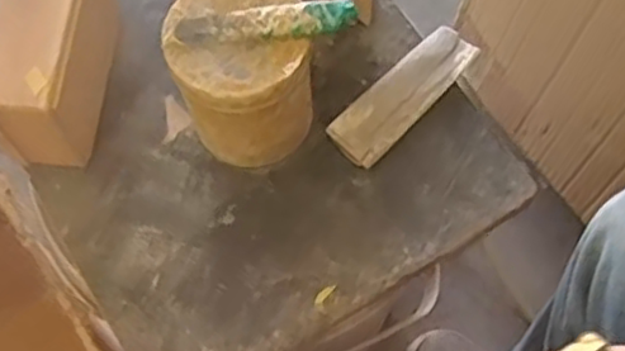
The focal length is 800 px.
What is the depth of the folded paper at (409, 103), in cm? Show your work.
Edge pixels: (343, 154), (461, 37)
Actual span: about 10.9 cm
Span in the image = sqrt((461 - 343)^2 + (154 - 37)^2) = 166 px
Depth = focal length * actual span / span in the image = 800 * 10.9 / 166 = 52.5 cm
